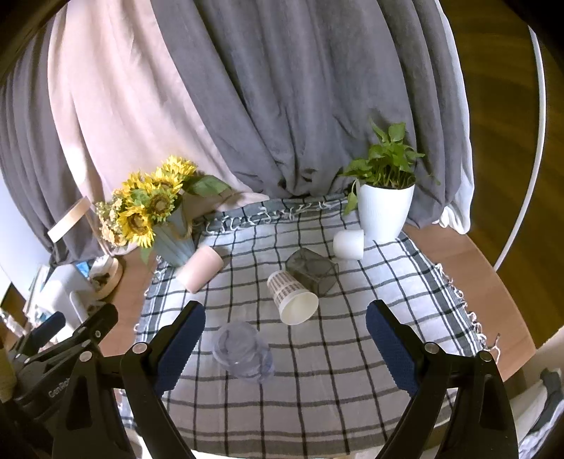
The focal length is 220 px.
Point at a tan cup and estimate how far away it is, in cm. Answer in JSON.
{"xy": [202, 267], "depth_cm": 43.7}
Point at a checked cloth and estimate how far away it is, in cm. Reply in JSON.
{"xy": [331, 399], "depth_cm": 24.6}
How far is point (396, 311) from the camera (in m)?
0.33
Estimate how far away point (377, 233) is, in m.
0.46
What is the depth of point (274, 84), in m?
0.38
